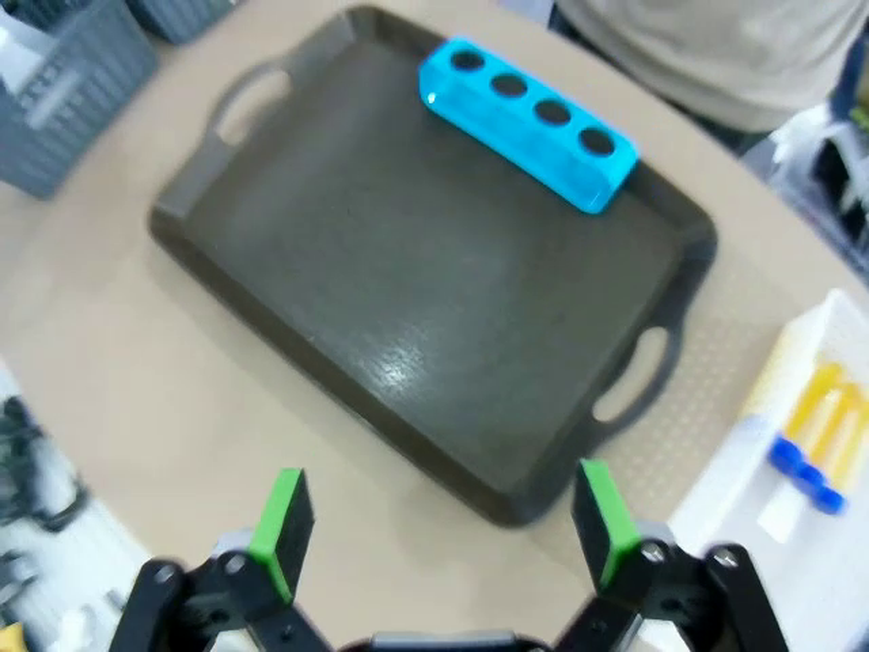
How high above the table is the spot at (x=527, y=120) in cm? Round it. 6 centimeters
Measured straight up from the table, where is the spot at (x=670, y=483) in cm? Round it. 0 centimeters
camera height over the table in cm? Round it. 35 centimeters
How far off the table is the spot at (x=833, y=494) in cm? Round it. 3 centimeters
